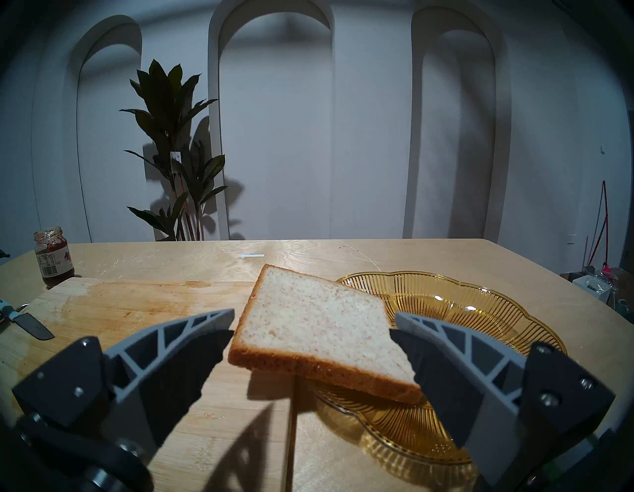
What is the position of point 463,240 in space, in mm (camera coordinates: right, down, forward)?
(341, -13, 523)

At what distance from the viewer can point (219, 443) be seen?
0.112m

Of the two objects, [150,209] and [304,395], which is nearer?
[304,395]

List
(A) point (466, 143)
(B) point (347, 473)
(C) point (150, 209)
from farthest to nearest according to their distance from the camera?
(A) point (466, 143), (C) point (150, 209), (B) point (347, 473)

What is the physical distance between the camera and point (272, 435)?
4.69 inches

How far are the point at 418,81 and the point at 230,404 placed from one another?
209.1cm

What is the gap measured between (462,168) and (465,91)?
58.6 cm

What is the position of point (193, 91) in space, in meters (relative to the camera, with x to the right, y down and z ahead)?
(-0.719, -0.921, 1.297)

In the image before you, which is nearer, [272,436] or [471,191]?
[272,436]

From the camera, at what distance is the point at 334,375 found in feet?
0.460

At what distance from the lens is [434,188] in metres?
1.792

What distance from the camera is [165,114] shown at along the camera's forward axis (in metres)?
1.207

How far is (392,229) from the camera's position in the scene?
5.520ft

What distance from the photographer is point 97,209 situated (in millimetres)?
1763

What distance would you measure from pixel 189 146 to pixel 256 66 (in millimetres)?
736

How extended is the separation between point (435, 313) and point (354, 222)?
56.89 inches

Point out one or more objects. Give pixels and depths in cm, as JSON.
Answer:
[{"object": "amber dish", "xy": [480, 308], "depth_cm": 23.1}]

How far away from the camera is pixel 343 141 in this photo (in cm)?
151.0
